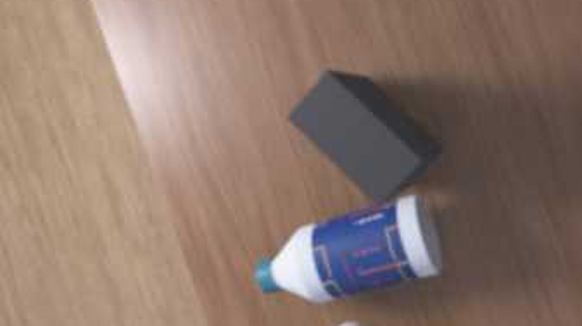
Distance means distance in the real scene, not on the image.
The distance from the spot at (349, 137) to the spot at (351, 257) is 11.2 cm.
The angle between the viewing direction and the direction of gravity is 21°.
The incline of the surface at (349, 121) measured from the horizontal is 0°.
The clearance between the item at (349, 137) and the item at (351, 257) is 0.5 cm.
